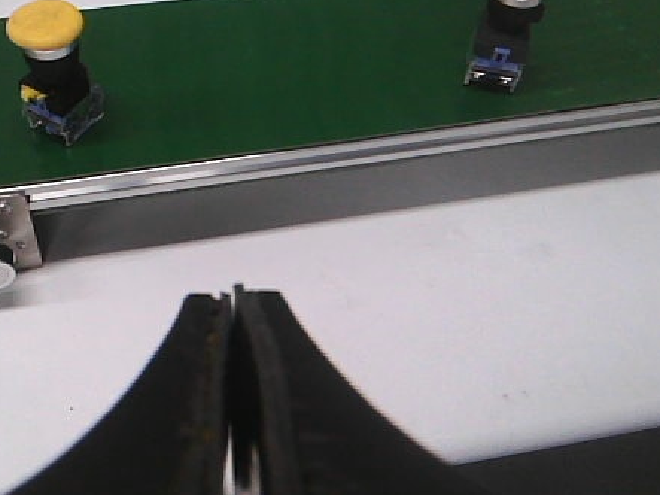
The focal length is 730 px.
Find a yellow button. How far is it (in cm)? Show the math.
Location: (43, 26)
Endpoints: (6, 25), (82, 25)
Apparent size = 82 − 6 = 76 px
Actual size ≈ 3.8 cm
Distance from the camera = focal length × actual size / apparent size = 730 × 3.8 / 76 = 36.5 cm
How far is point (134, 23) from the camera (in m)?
0.48
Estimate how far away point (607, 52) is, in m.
0.46
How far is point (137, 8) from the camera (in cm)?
49.4
